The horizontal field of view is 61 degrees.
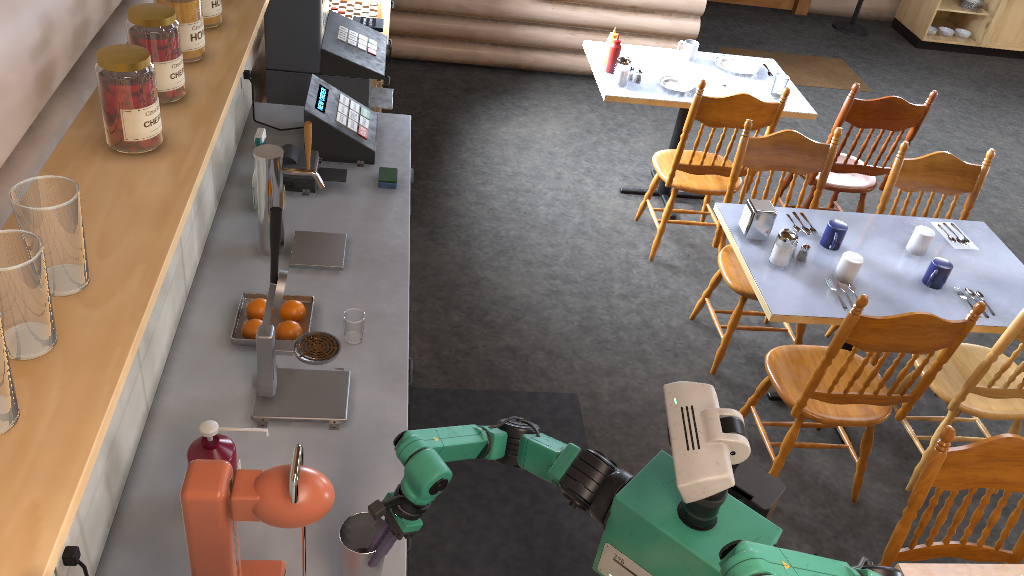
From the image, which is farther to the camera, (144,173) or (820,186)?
(820,186)

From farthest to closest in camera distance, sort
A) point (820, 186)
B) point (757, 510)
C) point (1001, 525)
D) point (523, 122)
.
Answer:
point (523, 122) → point (820, 186) → point (1001, 525) → point (757, 510)

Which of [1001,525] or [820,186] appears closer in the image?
[1001,525]

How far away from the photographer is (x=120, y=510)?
1872mm

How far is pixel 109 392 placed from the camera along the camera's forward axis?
1045mm

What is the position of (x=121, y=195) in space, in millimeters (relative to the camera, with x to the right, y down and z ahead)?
(-613, -145, 1372)

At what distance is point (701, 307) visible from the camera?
4.107 metres

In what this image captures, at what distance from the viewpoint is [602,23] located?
605.8 cm

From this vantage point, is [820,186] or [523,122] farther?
[523,122]

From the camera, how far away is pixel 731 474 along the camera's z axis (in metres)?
1.292

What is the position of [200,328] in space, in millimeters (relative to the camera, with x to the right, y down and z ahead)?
(-840, 109, 2358)

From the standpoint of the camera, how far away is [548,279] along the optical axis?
4292mm

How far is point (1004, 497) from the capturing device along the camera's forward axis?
2.435 m

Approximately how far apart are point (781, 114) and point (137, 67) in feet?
12.054

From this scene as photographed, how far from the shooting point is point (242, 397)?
217.9 centimetres

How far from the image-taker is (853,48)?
300.48 inches

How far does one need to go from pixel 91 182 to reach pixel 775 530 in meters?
1.261

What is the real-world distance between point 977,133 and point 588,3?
121.21 inches

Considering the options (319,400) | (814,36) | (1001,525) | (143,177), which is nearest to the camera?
(143,177)

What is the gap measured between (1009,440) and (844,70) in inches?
216.14

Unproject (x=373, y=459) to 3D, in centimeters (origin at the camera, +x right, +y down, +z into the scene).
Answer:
(-32.9, 40.7, 207.8)

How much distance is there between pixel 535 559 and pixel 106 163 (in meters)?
2.055

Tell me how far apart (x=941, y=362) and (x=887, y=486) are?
0.789m
